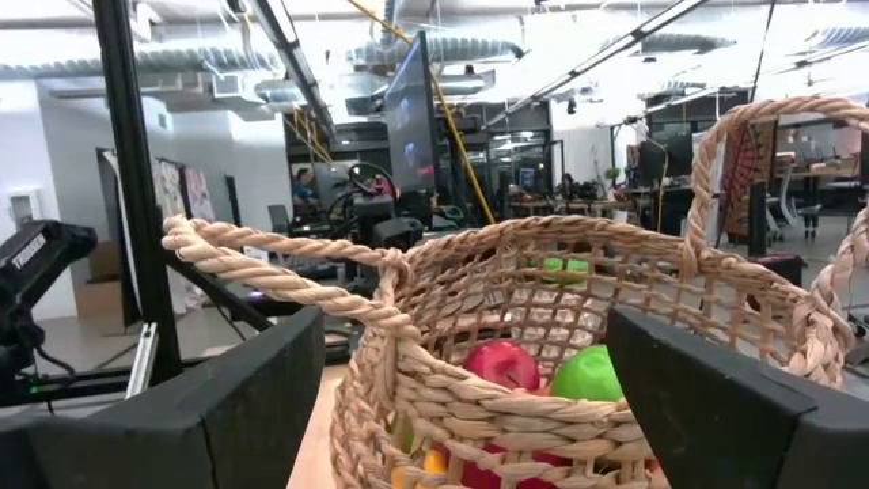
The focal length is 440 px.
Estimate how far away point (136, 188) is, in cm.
66.0
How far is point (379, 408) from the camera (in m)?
0.232
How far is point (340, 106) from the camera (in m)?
5.407
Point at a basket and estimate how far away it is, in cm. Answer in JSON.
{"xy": [469, 291], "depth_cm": 41.6}
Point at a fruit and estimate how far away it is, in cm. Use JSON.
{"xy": [498, 360], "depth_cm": 42.1}
